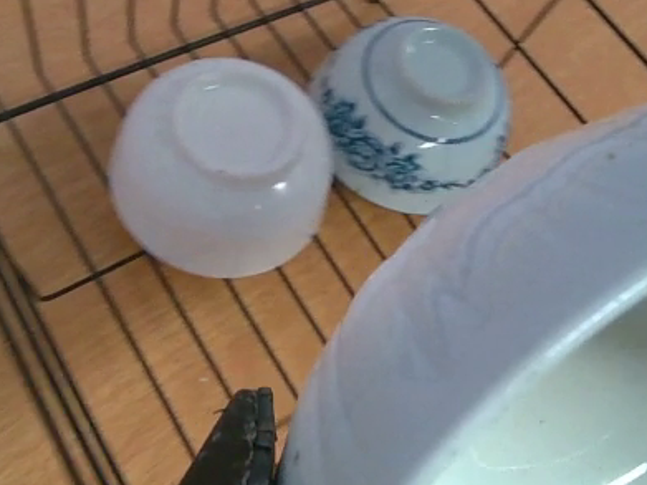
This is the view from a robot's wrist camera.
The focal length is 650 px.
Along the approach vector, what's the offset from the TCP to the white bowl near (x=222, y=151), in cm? 19.1 centimeters
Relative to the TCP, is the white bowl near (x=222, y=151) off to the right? No
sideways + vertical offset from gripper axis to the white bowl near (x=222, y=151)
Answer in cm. Left: 3.5 centimeters / down: 3.3 centimeters
